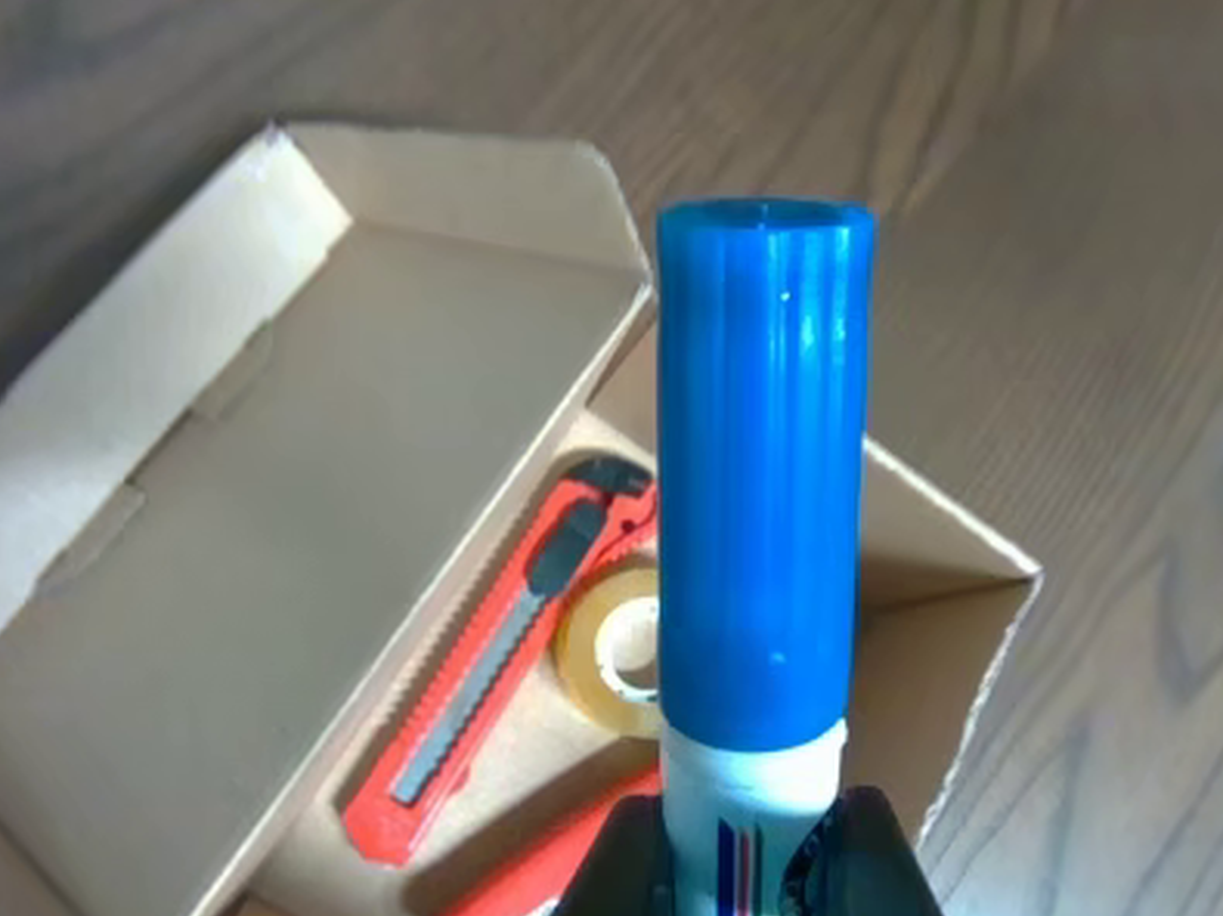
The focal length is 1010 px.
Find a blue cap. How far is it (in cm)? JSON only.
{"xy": [763, 258], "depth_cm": 6.4}
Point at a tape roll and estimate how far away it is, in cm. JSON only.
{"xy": [605, 642], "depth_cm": 32.4}
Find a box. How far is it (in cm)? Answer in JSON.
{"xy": [94, 666], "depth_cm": 25.5}
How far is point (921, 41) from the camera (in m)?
0.438
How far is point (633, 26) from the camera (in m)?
0.390
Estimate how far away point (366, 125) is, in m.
0.346
